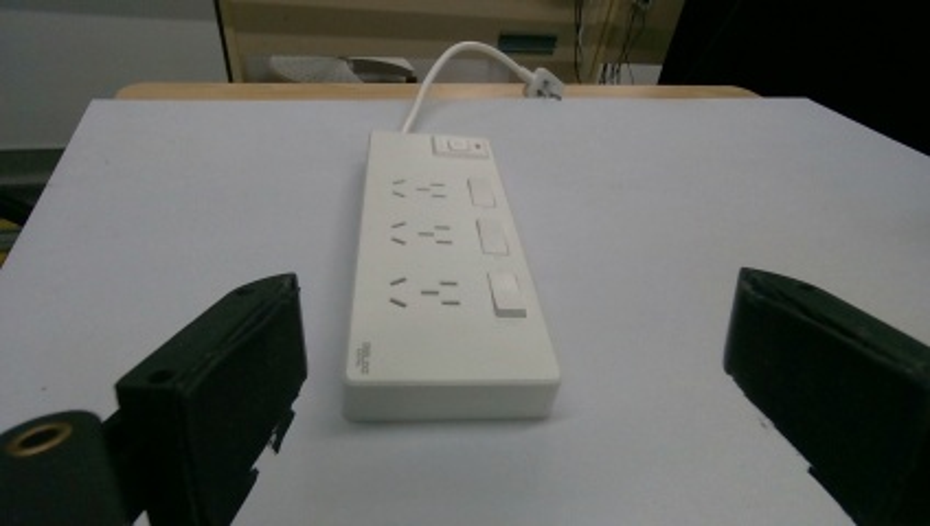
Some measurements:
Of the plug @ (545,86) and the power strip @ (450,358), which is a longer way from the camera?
plug

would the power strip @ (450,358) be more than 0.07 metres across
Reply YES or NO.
YES

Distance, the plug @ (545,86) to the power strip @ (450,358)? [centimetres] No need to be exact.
40

